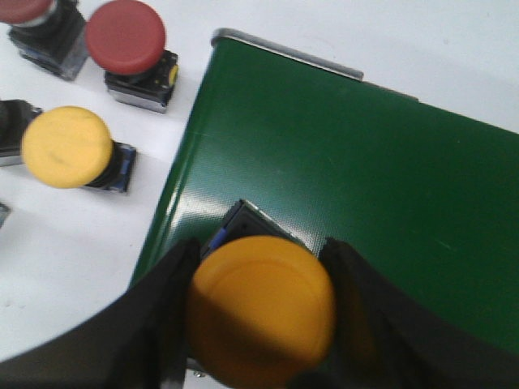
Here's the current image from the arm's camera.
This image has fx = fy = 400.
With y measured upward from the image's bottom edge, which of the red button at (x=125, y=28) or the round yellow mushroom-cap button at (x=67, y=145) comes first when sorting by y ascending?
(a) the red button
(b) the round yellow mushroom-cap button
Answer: b
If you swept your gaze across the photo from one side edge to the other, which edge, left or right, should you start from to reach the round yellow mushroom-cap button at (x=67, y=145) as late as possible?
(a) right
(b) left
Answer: a
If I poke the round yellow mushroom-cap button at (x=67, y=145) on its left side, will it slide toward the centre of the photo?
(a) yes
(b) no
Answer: a
